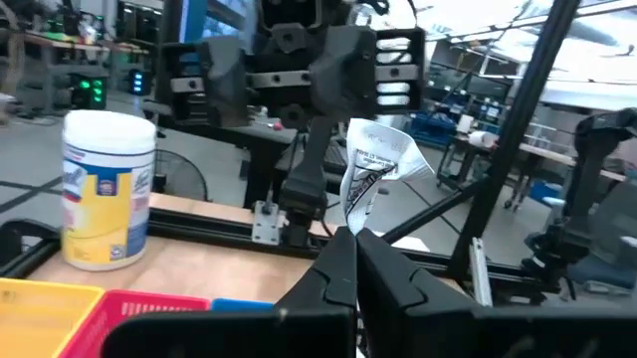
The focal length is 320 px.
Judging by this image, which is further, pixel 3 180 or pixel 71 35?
pixel 71 35

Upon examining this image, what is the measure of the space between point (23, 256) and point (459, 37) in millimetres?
5248

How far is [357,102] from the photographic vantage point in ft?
0.688

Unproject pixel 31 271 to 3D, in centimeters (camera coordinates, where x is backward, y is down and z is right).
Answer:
(-41.9, 11.8, -38.1)

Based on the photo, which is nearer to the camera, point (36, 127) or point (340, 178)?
point (340, 178)

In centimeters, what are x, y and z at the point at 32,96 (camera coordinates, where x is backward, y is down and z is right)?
(-343.8, -91.9, -311.1)

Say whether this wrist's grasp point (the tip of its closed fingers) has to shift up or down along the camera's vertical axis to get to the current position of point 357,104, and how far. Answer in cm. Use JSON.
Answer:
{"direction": "up", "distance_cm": 6.9}

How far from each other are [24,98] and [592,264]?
516.1 cm

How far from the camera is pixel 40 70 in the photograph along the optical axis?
3441 mm

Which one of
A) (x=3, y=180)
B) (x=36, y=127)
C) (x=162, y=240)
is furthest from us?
(x=36, y=127)

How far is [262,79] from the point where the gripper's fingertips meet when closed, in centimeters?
15.6

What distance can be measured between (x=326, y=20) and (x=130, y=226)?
1.302 ft

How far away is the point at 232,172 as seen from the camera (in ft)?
10.837

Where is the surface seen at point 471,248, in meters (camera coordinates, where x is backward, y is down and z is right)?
(-0.661, 0.136, 0.310)

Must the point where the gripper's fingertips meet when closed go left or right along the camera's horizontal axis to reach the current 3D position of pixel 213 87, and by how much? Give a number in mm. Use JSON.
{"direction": "left", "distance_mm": 79}

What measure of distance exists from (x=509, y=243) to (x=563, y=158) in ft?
3.798

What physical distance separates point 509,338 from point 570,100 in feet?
18.510

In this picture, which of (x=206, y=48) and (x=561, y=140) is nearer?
(x=206, y=48)

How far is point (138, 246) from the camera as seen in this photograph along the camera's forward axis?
0.484 metres

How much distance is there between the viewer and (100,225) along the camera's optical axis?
0.429 meters

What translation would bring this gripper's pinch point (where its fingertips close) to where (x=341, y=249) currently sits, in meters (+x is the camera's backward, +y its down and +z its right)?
(0.023, -0.001, -0.004)

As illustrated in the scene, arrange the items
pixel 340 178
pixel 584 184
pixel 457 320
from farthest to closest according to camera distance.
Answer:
pixel 340 178 > pixel 584 184 > pixel 457 320

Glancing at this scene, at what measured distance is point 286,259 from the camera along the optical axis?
23.87 inches

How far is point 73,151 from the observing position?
1.306 feet

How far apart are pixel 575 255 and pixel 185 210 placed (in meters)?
0.859

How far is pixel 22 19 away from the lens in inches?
126.38

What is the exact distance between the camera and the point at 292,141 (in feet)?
3.083
